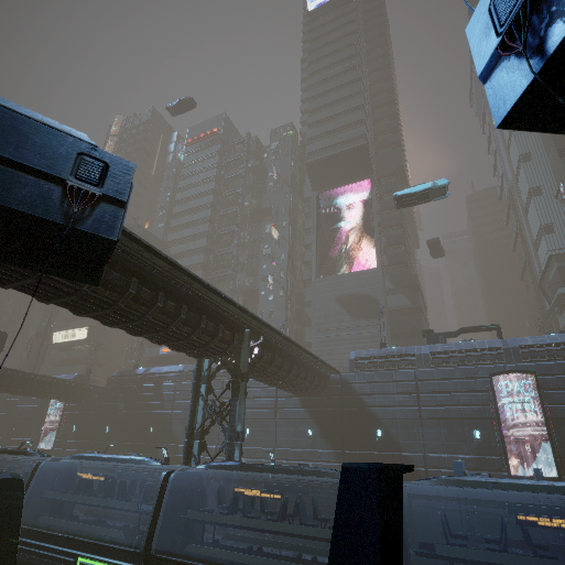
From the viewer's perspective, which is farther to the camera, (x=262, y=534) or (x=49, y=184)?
(x=262, y=534)

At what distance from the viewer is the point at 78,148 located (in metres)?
4.59

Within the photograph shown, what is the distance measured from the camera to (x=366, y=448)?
26.4 m

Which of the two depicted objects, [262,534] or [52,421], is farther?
[52,421]

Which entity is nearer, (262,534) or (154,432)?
(262,534)

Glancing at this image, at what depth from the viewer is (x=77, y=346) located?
222 ft

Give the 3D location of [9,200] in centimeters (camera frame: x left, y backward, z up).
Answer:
(303, -395, 89)

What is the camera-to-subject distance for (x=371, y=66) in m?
64.9

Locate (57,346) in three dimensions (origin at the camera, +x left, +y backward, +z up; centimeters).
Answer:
(4393, -6824, -1261)

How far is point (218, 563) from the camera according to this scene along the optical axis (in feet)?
41.0

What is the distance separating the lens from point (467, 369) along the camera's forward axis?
83.7 feet

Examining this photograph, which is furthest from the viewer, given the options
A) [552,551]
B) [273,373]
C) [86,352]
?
[86,352]

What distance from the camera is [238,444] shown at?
1739cm

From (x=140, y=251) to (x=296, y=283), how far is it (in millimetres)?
47180

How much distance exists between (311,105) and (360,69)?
8951mm

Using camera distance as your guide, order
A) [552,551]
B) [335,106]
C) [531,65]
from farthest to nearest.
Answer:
[335,106] > [552,551] > [531,65]

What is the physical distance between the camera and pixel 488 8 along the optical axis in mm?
2980

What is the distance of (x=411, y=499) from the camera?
77.5 feet

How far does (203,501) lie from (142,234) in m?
53.0

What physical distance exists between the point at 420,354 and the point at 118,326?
22.6m

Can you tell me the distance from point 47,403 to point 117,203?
170 feet

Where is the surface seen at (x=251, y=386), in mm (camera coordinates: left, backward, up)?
(2913, -32729, -9807)

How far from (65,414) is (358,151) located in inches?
2024
